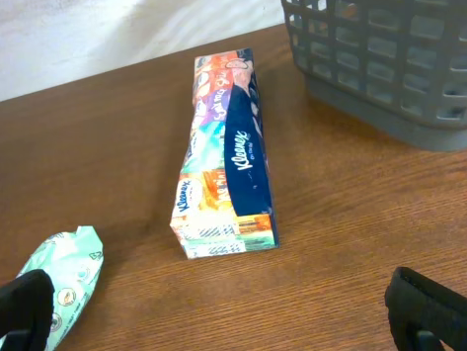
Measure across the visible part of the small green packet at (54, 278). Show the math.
True size ≈ 5.5 cm
Opposite edges: (28, 259), (87, 302)
Apparent size = √((87 − 28)² + (302 − 259)²) = 73 px
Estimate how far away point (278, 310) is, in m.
0.22
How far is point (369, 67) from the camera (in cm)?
28.2
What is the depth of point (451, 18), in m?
0.20
